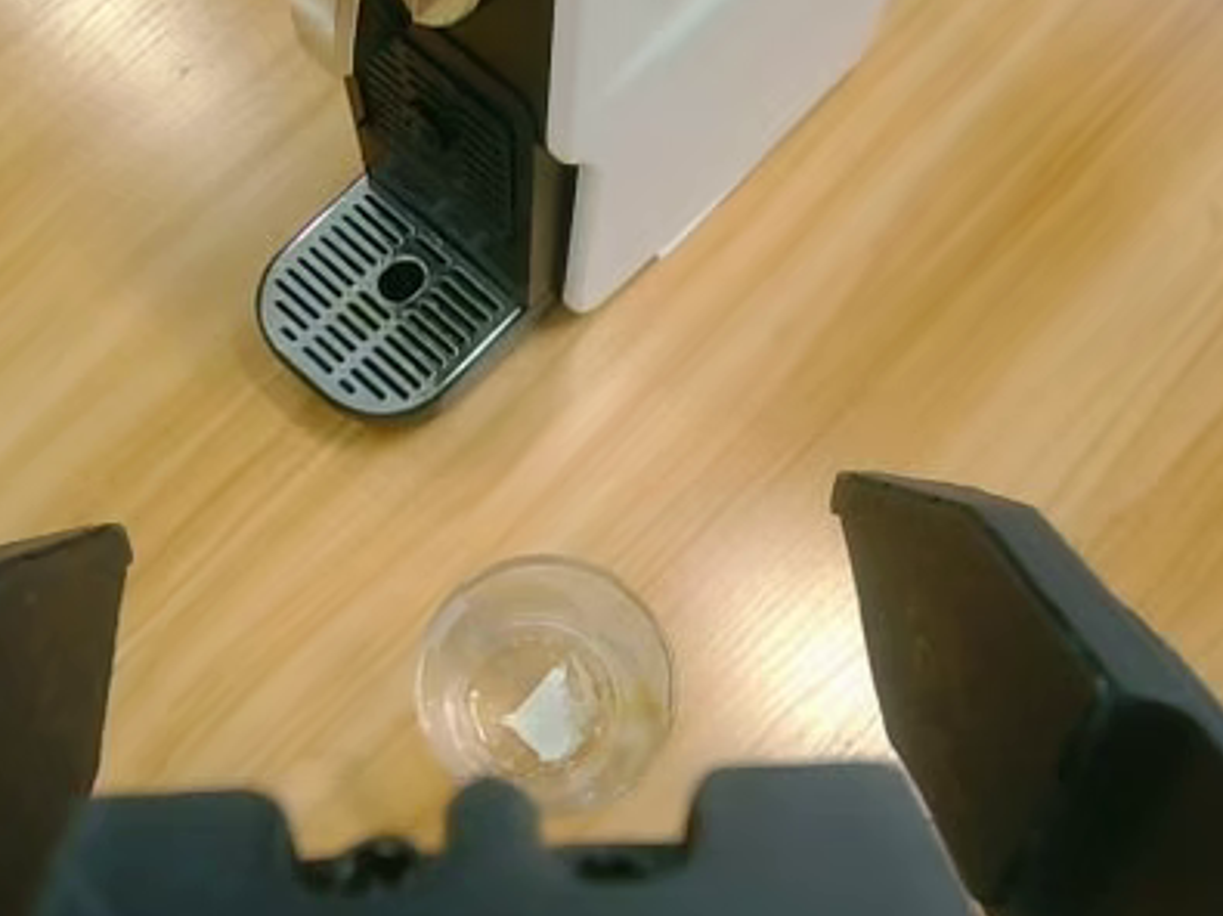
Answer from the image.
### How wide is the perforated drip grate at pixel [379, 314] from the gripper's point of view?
about 83 millimeters

